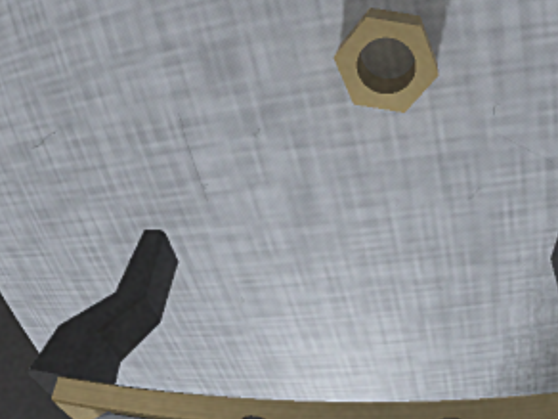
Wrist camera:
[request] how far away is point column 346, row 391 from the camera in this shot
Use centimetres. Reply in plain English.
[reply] Roughly 30.0 centimetres from the viewpoint.
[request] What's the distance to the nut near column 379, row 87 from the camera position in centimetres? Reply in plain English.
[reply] Its depth is about 18.9 centimetres.
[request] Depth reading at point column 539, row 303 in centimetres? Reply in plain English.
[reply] Approximately 24.0 centimetres.
